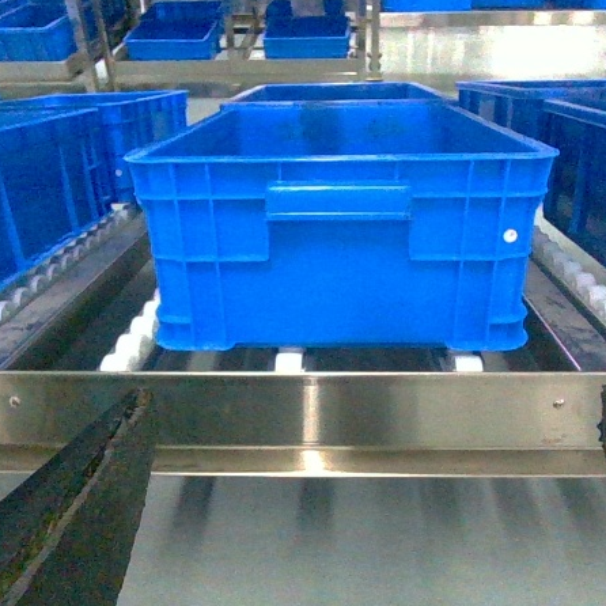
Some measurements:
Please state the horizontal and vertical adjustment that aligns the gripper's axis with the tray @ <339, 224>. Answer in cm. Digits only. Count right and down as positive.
0.6, 8.6
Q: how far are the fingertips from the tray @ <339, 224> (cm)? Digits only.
31.1
